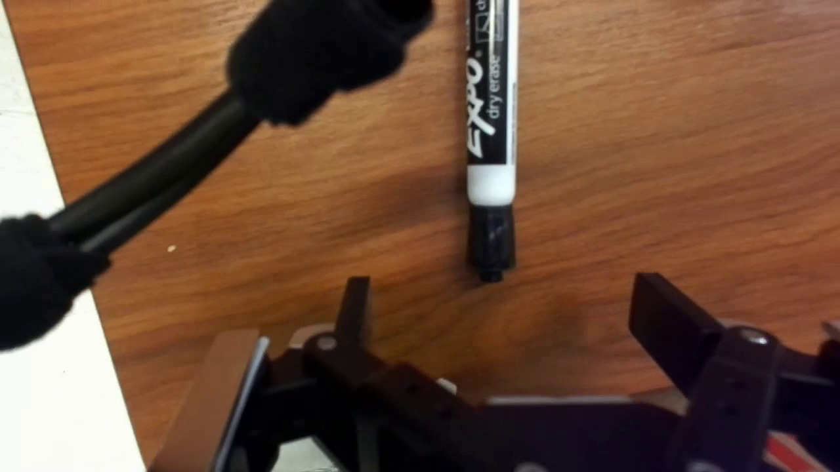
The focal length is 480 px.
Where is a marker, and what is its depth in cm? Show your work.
Location: (494, 250)
Edges: (467, 140), (516, 141)
Size in the image = sqrt((516 - 467)^2 + (141 - 140)^2) = 49 px
True size: about 1.7 cm
Distance = focal length * true size / size in the image = 480 * 1.7 / 49 = 16.7 cm
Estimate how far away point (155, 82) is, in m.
0.17
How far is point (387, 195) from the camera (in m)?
0.18
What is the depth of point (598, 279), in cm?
18.7
